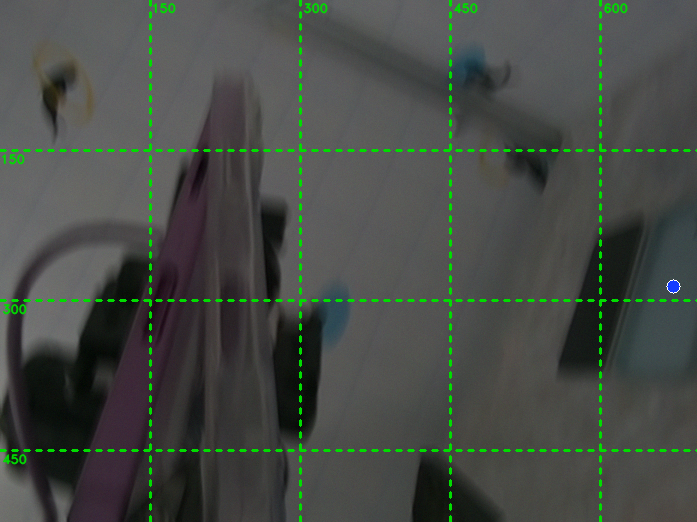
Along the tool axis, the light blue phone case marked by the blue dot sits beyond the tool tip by 301 mm.
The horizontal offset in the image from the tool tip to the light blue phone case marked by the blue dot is 278 mm to the right.
